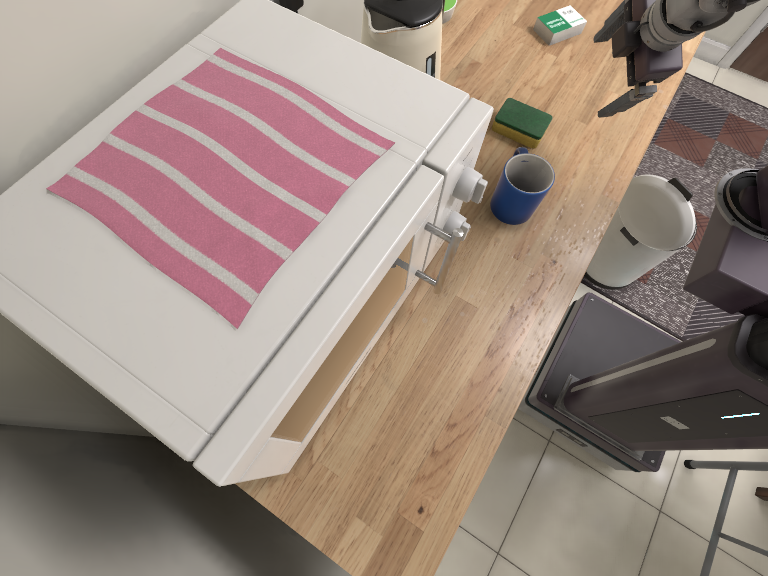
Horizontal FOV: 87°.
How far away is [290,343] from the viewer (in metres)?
0.346

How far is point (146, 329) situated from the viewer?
346 millimetres

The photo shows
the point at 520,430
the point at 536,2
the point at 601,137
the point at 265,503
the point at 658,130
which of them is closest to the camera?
the point at 265,503

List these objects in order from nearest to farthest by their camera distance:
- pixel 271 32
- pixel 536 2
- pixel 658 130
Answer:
pixel 271 32, pixel 536 2, pixel 658 130

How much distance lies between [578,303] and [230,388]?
4.403 ft

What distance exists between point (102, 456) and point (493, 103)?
985 millimetres

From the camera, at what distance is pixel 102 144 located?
420 mm

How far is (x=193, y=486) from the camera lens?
85.9cm

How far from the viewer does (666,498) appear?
4.470 ft

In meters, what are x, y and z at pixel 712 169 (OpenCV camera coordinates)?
(1.540, -0.556, 1.892)

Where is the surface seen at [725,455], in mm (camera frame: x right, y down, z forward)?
(1199, 588, 1417)

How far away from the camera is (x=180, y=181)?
0.405 meters

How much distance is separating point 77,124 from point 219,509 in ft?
2.442

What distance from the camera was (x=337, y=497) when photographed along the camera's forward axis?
0.539m

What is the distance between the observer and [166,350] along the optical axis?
0.340m

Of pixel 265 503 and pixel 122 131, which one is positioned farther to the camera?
pixel 265 503

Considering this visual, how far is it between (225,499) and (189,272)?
758 mm

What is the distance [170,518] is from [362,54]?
753mm

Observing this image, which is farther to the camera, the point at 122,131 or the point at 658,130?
the point at 658,130

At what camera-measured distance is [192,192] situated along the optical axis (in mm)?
400

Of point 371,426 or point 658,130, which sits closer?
point 371,426

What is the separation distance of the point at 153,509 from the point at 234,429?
0.486m

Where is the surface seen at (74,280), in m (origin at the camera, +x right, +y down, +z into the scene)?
(-0.278, -0.007, 0.363)
